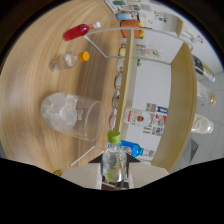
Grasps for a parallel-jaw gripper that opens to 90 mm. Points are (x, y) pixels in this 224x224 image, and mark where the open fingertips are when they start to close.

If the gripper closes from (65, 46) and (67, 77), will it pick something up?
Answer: Yes

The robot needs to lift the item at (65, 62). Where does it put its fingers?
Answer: [[63, 48], [66, 74]]

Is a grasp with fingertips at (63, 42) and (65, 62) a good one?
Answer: No

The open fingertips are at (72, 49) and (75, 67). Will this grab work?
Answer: Yes

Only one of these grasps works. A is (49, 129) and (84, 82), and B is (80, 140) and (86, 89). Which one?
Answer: B

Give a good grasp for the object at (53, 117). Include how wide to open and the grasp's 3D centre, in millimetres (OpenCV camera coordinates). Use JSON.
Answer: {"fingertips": [[74, 142], [87, 92]], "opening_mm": 84, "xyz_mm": [-51, 7, 131]}

